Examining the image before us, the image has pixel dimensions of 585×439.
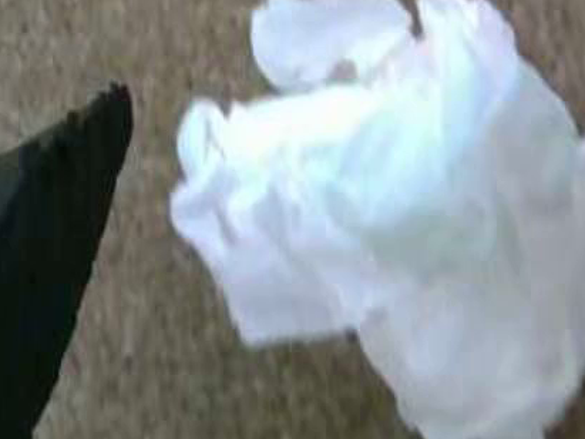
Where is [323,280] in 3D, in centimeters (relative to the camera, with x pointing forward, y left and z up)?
(8.9, -0.4, -0.6)

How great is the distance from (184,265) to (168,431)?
0.023 metres

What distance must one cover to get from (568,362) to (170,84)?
0.299ft

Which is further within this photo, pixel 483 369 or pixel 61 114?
pixel 61 114

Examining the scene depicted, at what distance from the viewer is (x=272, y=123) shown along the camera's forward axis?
9.0cm

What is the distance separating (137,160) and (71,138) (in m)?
0.040

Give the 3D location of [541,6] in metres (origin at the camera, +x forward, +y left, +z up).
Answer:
(0.139, -0.052, 0.033)

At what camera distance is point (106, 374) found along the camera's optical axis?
136 mm

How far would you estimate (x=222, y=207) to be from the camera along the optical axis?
8.9 centimetres

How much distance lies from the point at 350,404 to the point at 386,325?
0.035 m

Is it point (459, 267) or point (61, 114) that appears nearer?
point (459, 267)

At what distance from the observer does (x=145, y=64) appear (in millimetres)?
151

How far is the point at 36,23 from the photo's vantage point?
159mm

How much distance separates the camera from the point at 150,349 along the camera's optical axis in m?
0.136

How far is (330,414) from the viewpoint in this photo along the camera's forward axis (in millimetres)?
127

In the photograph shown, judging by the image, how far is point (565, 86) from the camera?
13.4cm

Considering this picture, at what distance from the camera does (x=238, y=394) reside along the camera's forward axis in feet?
0.429

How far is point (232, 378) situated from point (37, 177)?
4.9 cm

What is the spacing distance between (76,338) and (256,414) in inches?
1.46

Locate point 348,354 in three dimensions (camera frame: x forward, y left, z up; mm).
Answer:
(129, -10, -18)

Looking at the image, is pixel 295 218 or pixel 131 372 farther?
pixel 131 372
